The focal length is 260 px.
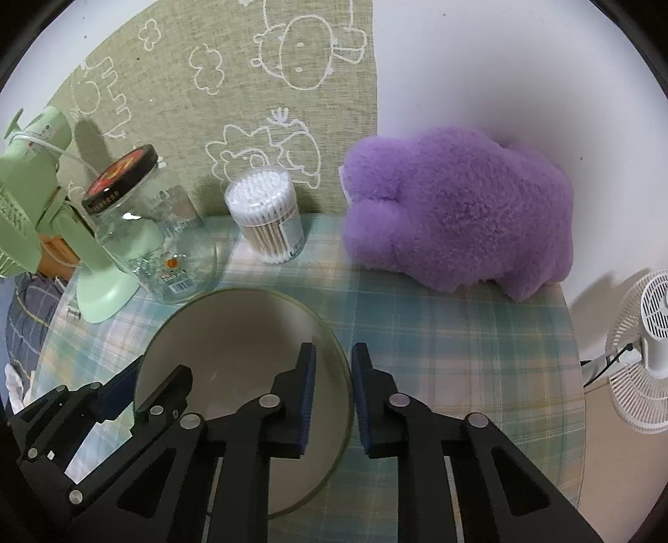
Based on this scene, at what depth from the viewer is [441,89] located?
14.6 centimetres

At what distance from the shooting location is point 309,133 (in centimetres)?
20.3

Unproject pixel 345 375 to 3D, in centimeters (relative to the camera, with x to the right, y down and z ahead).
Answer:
(0.6, 3.7, 10.4)

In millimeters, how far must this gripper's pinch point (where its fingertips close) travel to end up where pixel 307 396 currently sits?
46

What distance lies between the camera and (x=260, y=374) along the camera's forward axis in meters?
0.154

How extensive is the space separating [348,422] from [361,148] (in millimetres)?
183

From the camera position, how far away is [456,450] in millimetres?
61

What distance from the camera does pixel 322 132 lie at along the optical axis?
201 mm

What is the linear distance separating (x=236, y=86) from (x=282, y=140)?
0.234ft

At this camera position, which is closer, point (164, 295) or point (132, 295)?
point (164, 295)

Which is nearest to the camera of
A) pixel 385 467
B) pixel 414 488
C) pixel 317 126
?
pixel 414 488

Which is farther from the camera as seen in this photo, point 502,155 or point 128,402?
point 502,155

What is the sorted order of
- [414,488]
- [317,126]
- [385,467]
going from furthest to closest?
[317,126]
[385,467]
[414,488]

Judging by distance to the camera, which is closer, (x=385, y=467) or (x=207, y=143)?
(x=385, y=467)

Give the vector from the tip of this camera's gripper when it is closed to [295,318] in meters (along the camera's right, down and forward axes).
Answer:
(-0.020, -0.020, 0.004)

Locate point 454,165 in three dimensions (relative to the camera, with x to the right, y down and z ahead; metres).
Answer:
(0.084, -0.082, 0.147)

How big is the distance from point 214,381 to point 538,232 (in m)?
0.251

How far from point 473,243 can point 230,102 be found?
23.6 cm

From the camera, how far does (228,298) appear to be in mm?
143

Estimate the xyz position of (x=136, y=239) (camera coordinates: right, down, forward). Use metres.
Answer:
(-0.143, -0.035, 0.147)

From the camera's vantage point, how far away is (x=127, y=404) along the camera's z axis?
10.2 cm

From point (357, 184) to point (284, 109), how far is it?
97 mm

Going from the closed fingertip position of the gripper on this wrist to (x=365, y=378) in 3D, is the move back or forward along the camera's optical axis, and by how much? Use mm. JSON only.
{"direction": "back", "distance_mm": 38}

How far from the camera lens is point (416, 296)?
0.667ft

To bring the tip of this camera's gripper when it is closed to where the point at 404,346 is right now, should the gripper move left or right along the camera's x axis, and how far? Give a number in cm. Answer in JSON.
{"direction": "right", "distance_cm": 5.2}

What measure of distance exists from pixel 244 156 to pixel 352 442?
10.61 inches

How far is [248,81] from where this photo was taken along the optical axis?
0.160 metres
